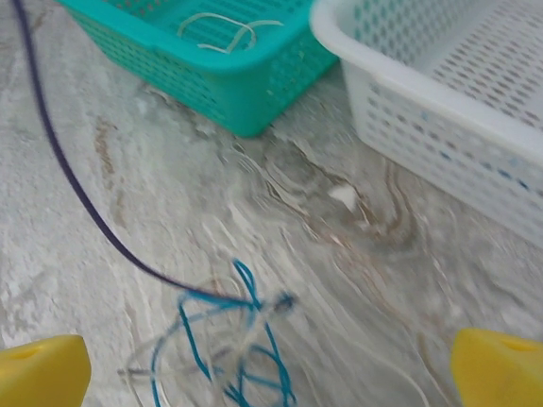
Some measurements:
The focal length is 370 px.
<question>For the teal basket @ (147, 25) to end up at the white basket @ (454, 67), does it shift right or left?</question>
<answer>Right</answer>
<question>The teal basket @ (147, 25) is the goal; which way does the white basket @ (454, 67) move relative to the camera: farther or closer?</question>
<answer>Closer</answer>
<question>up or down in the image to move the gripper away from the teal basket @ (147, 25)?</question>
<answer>Down</answer>
